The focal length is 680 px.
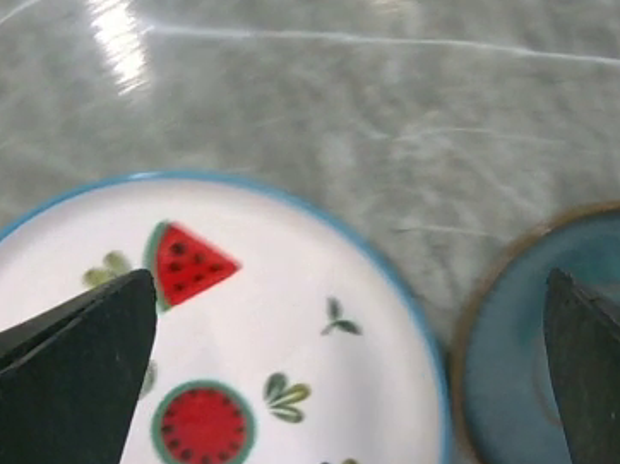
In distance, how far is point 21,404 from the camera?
9.9 cm

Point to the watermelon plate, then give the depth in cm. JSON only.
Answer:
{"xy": [237, 398], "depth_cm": 27.8}

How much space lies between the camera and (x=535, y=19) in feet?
0.85

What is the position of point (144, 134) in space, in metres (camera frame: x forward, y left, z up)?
(0.273, 0.065, 0.039)

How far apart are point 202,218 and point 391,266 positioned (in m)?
0.08

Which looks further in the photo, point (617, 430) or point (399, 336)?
point (399, 336)

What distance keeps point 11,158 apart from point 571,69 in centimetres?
22.7

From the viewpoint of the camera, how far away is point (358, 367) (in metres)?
0.27

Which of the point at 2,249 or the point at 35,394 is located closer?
the point at 35,394

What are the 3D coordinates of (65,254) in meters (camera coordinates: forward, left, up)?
(0.272, 0.095, -0.008)

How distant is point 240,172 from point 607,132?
0.15 metres

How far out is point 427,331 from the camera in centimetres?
25.7

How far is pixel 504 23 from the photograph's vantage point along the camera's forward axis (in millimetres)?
260

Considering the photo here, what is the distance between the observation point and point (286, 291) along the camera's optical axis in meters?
0.27

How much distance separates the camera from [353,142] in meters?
0.27

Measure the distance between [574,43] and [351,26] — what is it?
0.09 meters

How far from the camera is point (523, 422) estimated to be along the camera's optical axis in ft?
0.90

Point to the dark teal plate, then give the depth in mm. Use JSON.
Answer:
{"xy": [507, 372], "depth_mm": 272}

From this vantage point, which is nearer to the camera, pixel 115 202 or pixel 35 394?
pixel 35 394
